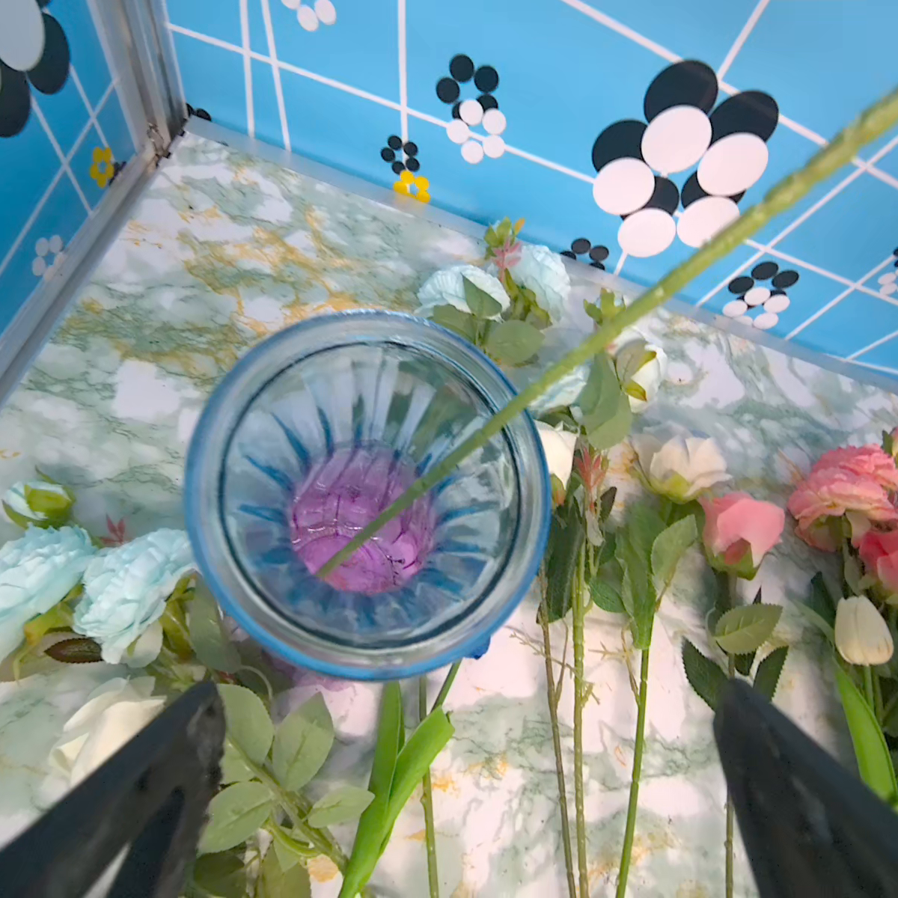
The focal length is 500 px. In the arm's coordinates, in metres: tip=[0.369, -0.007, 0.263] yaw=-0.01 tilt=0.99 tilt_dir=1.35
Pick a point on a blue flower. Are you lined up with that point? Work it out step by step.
Blue flower: pixel (34, 572)
Where the gripper would land if lowered vertically: (339, 710)
Offset right in the picture ≈ -0.157 m
Offset up in the picture ≈ 0.056 m
Picture right, in the arm's axes = (cos(yaw), sin(yaw)) = (cos(-0.01), sin(-0.01)) = (1.000, -0.010)
Picture up, in the arm's axes = (-sin(yaw), cos(yaw)) = (0.010, 1.000)
Move = offset right * picture right + offset up * picture up = -0.157 * (1.000, -0.010) + 0.056 * (0.010, 1.000) = (-0.156, 0.058) m
Goal = tip + move = (0.369, -0.007) + (-0.156, 0.058) = (0.213, 0.051) m
Length of the move = sqrt((-0.156)^2 + 0.058^2) = 0.166 m
Lined up (within 0.02 m)? 0.166 >= 0.02, so no
